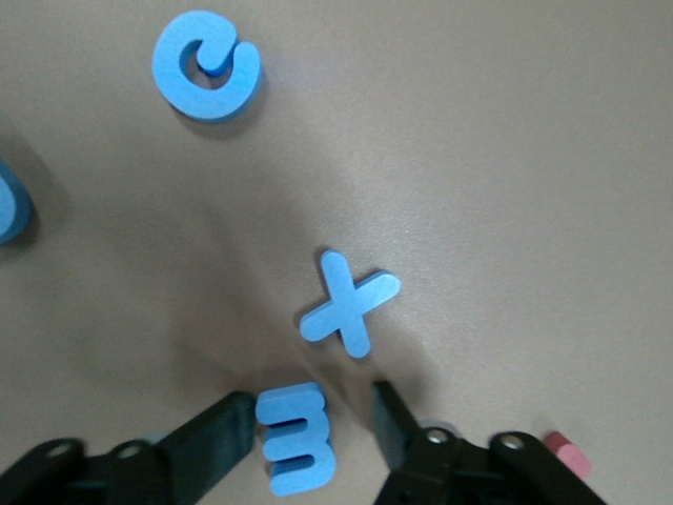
estimated width of the small blue curled letter seen at <202, 32>: 32 mm
depth of the small blue curled letter seen at <202, 32>: 123 mm
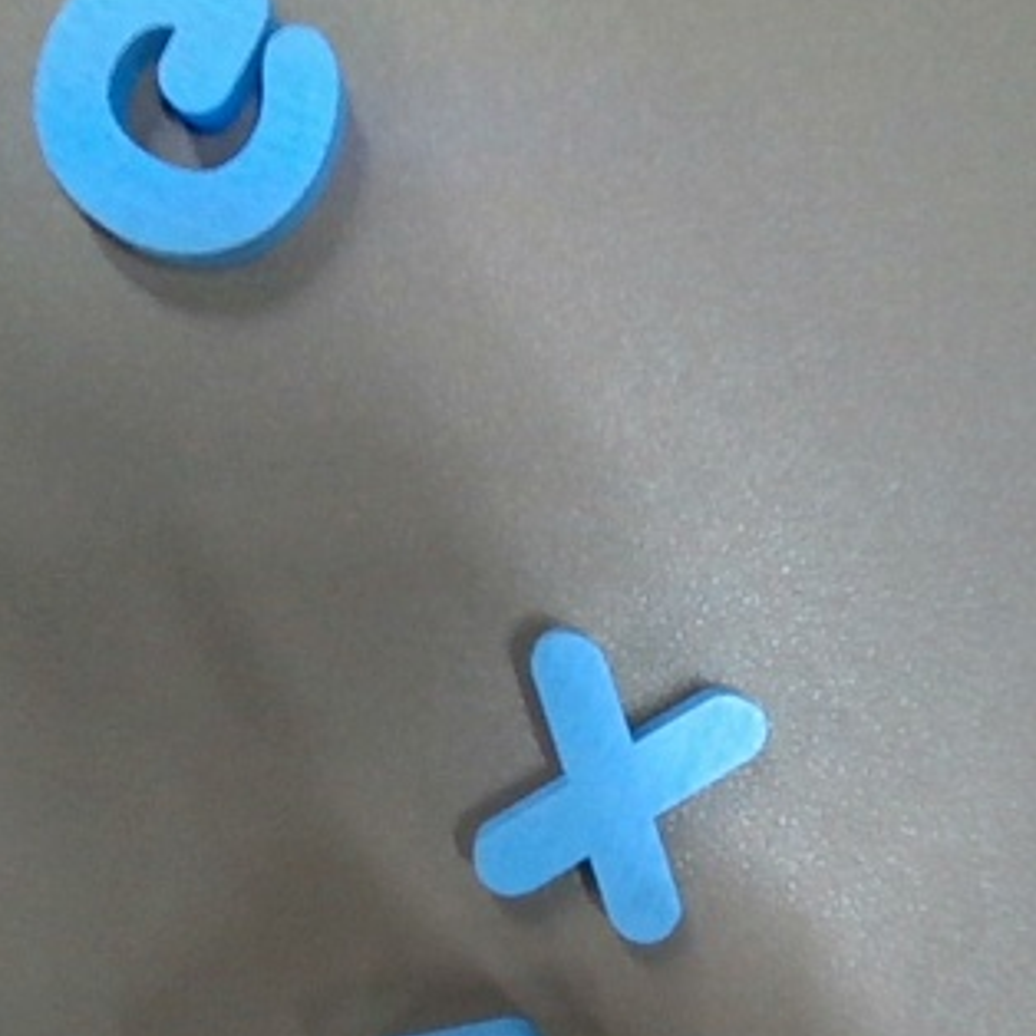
depth of the small blue curled letter seen at <173, 8>: 134 mm
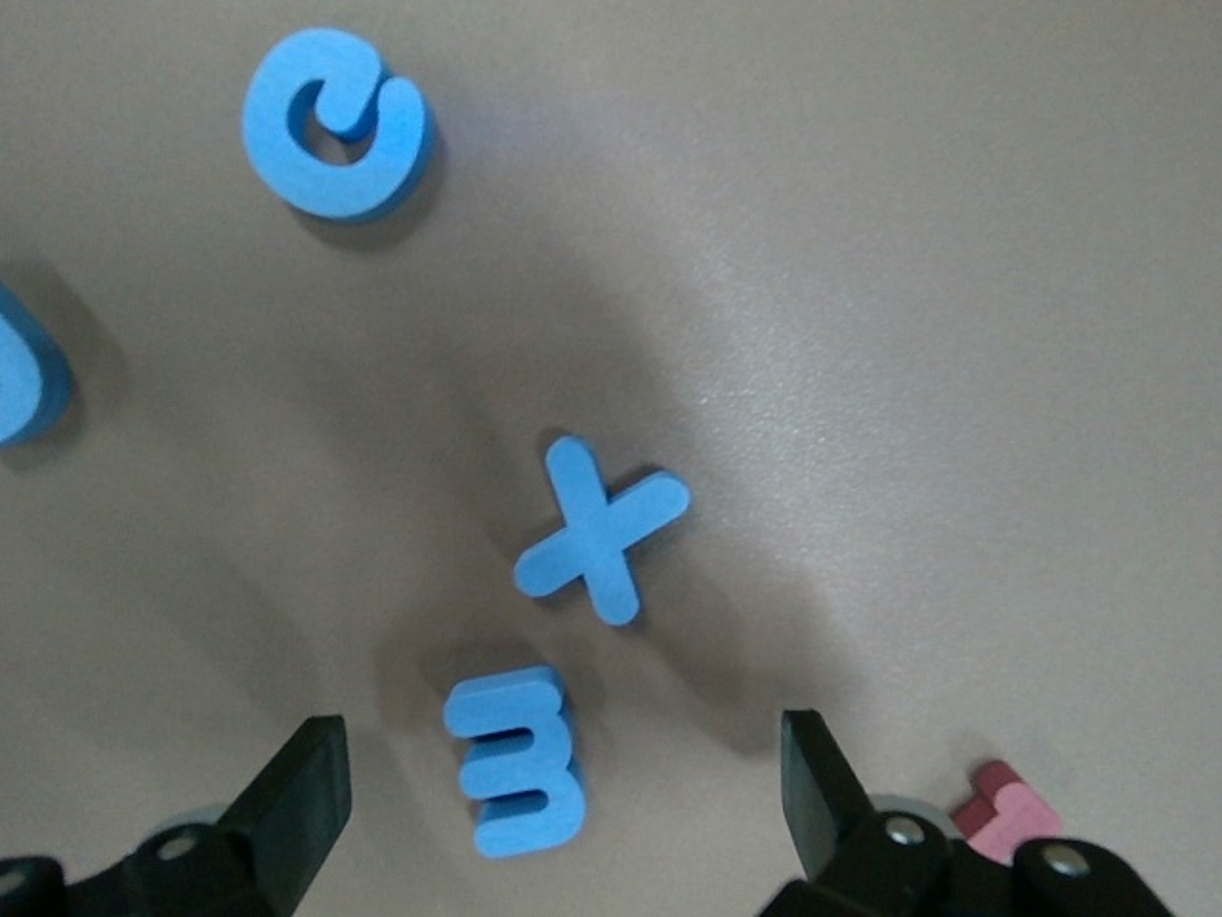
depth of the small blue curled letter seen at <325, 71>: 129 mm
